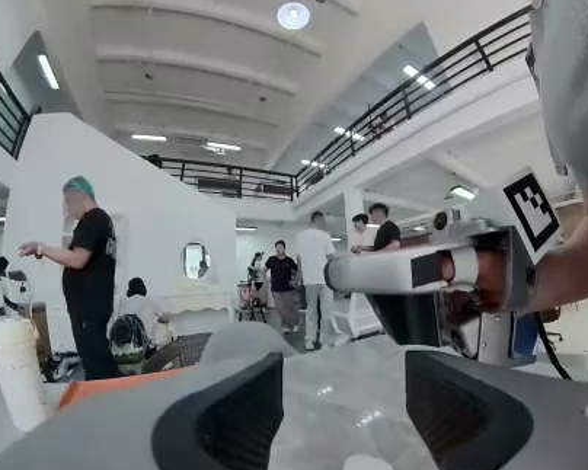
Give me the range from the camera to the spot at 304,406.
34 cm
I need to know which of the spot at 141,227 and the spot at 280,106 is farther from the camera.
the spot at 280,106
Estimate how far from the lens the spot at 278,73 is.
522 cm
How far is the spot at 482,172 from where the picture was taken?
306 cm
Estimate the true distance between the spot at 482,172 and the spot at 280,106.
582 cm
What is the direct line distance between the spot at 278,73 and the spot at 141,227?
498 cm
